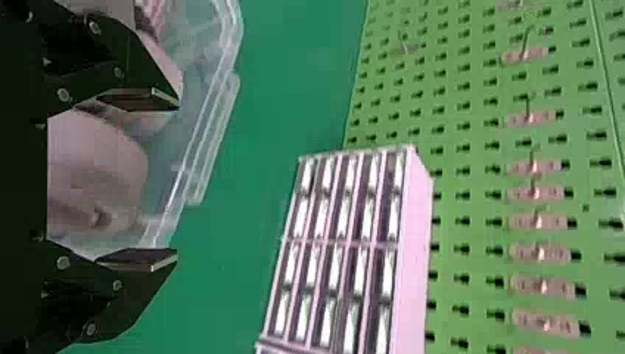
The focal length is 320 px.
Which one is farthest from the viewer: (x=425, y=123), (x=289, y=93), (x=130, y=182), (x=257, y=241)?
(x=425, y=123)

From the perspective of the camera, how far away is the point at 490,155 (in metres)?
0.590

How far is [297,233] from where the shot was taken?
55.6cm

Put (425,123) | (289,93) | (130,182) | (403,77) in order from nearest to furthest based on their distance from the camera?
(130,182) → (289,93) → (425,123) → (403,77)

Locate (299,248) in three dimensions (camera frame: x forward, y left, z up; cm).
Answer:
(53.9, 2.4, -11.6)

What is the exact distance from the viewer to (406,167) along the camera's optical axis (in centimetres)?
49.8

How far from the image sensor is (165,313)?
38.4 centimetres

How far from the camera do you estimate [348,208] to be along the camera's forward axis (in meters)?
0.521

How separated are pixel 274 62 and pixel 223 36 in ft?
0.929

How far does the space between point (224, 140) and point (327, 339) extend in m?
0.326

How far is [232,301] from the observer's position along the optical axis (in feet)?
1.548

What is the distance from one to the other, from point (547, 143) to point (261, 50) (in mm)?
524

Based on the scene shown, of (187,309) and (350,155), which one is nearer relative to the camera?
(187,309)

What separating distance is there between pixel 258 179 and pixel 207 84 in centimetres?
25.6

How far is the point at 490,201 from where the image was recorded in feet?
1.832

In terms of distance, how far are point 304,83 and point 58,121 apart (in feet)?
1.706

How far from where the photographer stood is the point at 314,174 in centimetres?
59.0

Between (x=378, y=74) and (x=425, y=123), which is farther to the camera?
(x=378, y=74)

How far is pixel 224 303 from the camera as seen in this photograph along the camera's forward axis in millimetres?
459

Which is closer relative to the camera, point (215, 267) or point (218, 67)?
point (218, 67)

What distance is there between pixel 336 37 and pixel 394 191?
486 mm

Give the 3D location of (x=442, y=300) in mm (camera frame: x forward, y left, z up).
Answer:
(534, -218, -203)

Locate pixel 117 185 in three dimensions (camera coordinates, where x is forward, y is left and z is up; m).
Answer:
(0.203, 0.126, -0.003)
